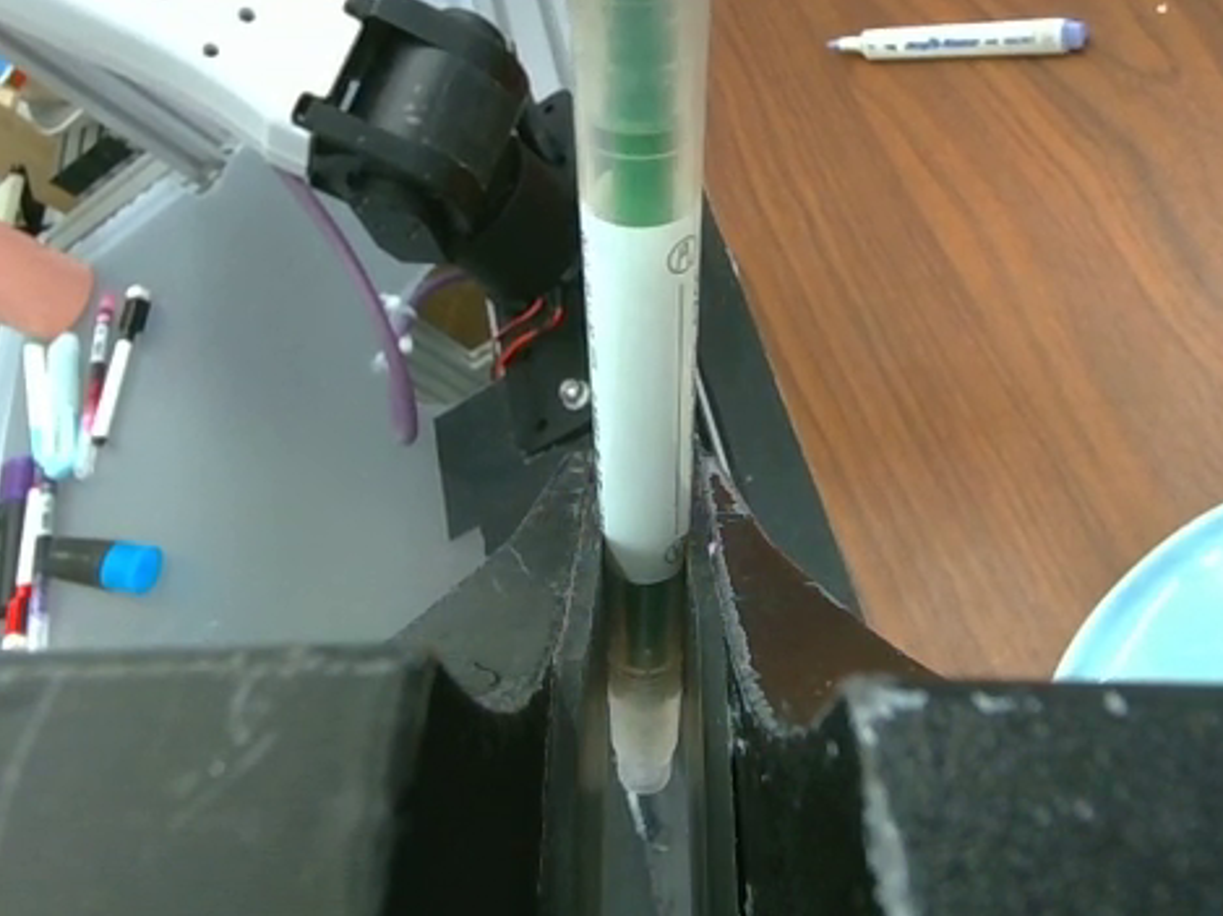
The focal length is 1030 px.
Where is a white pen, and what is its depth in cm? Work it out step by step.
Location: (1010, 37)
Opposite edges: (827, 43), (1085, 36)
Size in pixels = √((1085 - 827)² + (43 - 36)²) = 258 px
Actual size ≈ 11.2 cm
Depth = focal length · actual size / size in pixels = 1030 · 11.2 / 258 = 44.7 cm
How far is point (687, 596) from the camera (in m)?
0.119
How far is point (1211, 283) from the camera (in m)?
0.335
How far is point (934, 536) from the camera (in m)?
0.349
